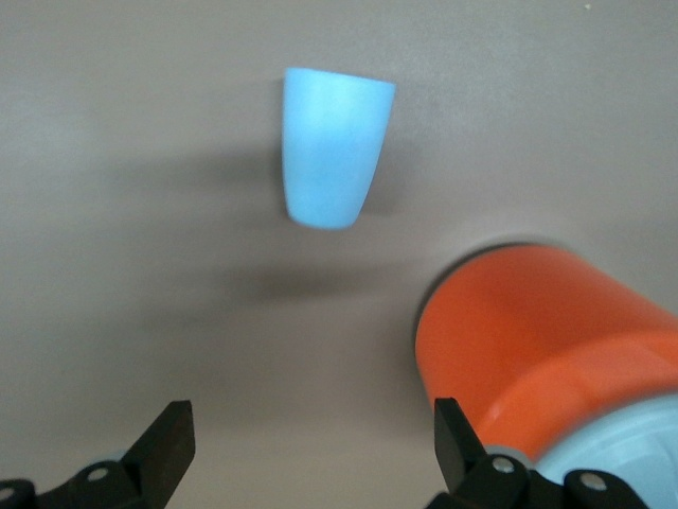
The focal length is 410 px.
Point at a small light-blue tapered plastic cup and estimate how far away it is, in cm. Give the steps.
Position in the image: (335, 113)
Edges: (315, 227), (341, 74)
Apparent size = √((341 - 315)² + (227 - 74)²) = 155 px
True size ≈ 11.2 cm
Depth = focal length · true size / apparent size = 410 · 11.2 / 155 = 29.6 cm
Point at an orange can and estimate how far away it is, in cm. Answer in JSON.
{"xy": [542, 345], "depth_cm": 22.3}
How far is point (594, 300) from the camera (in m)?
0.25
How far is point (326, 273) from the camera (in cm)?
36.3
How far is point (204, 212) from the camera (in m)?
0.35
